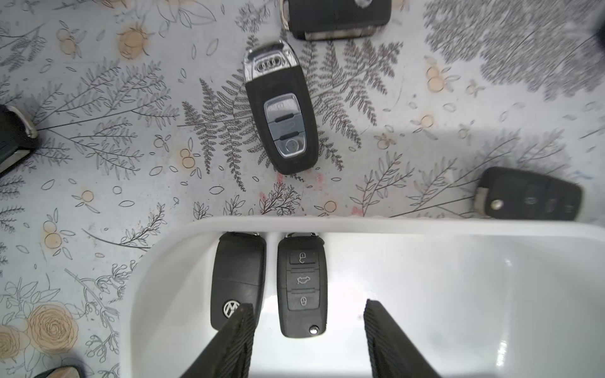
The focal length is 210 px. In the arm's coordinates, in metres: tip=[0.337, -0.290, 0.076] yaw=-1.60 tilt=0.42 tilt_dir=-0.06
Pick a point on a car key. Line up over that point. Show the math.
Car key: pixel (302, 281)
Where the gripper would land: (305, 269)
Error right in the image ≈ -0.003 m
Error up in the image ≈ -0.007 m
Image right, in the arm's axes = (cos(yaw), sin(yaw)) = (cos(-1.60), sin(-1.60)) = (-0.029, -1.000)
Image up, in the arm's axes = (-sin(yaw), cos(yaw)) = (1.000, -0.029)
Move = error right × image right + error up × image up = -0.003 × (-0.029, -1.000) + (-0.007) × (1.000, -0.029) = (-0.007, 0.003) m
Goal = tip + move = (0.337, -0.290) + (-0.007, 0.003) = (0.330, -0.287) m
Length of the move = √((-0.007)² + 0.003²) = 0.008 m
Lined up before the move (within 0.02 m)? 0.008 < 0.02, so yes
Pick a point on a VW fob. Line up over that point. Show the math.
VW fob: pixel (237, 278)
Where the gripper would land: (305, 269)
Error right in the image ≈ -0.046 m
Error up in the image ≈ -0.005 m
Image right, in the arm's axes = (cos(yaw), sin(yaw)) = (cos(-1.60), sin(-1.60)) = (-0.029, -1.000)
Image up, in the arm's axes = (-sin(yaw), cos(yaw)) = (1.000, -0.029)
Move = error right × image right + error up × image up = -0.046 × (-0.029, -1.000) + (-0.005) × (1.000, -0.029) = (-0.004, 0.046) m
Goal = tip + move = (0.337, -0.290) + (-0.004, 0.046) = (0.333, -0.244) m
Length of the move = √((-0.004)² + 0.046²) = 0.046 m
Lined up before the move (within 0.02 m)? 0.046 ≥ 0.02, so no
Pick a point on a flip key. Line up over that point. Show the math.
Flip key: pixel (337, 16)
Where the gripper would land: (305, 269)
Error right in the image ≈ 0.020 m
Error up in the image ≈ 0.149 m
Image right, in the arm's axes = (cos(yaw), sin(yaw)) = (cos(-1.60), sin(-1.60)) = (-0.029, -1.000)
Image up, in the arm's axes = (-sin(yaw), cos(yaw)) = (1.000, -0.029)
Move = error right × image right + error up × image up = 0.020 × (-0.029, -1.000) + 0.149 × (1.000, -0.029) = (0.148, -0.024) m
Goal = tip + move = (0.337, -0.290) + (0.148, -0.024) = (0.485, -0.314) m
Length of the move = √(0.148² + (-0.024)²) = 0.150 m
Lined up before the move (within 0.02 m)? 0.150 ≥ 0.02, so no
